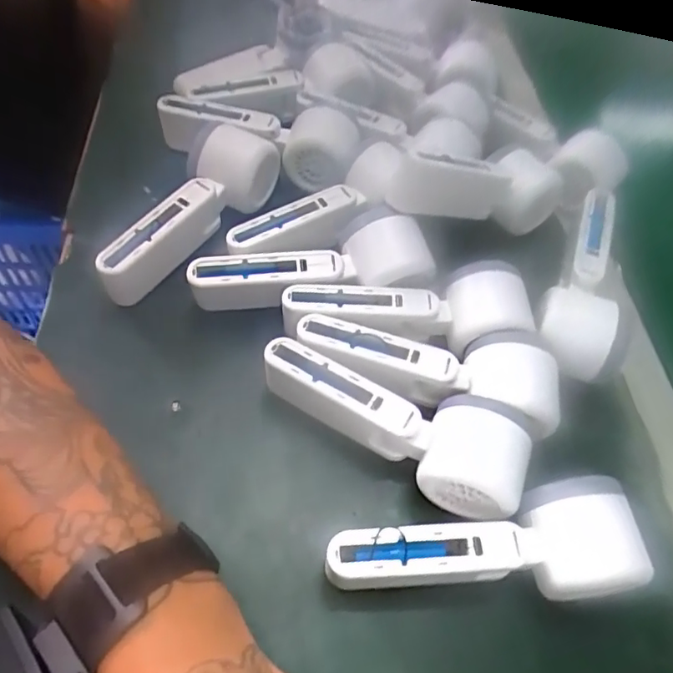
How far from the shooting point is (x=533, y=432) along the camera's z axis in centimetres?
32.7

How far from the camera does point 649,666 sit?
29.4 centimetres

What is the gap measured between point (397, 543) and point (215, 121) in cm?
32.2

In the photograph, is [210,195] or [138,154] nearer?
[210,195]

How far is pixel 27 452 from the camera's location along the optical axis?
0.814ft

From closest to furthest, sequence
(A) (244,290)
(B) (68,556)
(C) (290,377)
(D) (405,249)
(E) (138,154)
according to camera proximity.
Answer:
(B) (68,556) < (C) (290,377) < (A) (244,290) < (D) (405,249) < (E) (138,154)

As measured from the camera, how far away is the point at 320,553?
0.306 m

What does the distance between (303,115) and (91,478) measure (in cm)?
31.6

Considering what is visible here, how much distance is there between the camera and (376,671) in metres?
0.282

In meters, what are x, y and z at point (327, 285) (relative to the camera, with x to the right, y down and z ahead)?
(-0.006, -0.033, 0.359)

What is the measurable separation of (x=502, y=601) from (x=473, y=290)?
0.636 ft

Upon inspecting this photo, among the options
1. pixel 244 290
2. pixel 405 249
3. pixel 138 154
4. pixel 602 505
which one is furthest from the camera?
pixel 138 154

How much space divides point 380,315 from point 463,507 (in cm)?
12.7

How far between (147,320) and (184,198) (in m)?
0.087

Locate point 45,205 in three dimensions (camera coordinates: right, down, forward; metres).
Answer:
(-0.401, -0.180, 0.754)

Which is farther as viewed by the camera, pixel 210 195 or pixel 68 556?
pixel 210 195

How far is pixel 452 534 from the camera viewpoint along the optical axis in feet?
0.924

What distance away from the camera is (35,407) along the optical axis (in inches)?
10.36

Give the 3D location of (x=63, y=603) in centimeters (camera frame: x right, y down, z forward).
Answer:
(-10.8, 10.6, 21.6)

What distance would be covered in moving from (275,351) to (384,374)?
69 mm

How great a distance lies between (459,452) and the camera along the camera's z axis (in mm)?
299

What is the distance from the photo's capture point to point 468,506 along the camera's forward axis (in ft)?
1.038
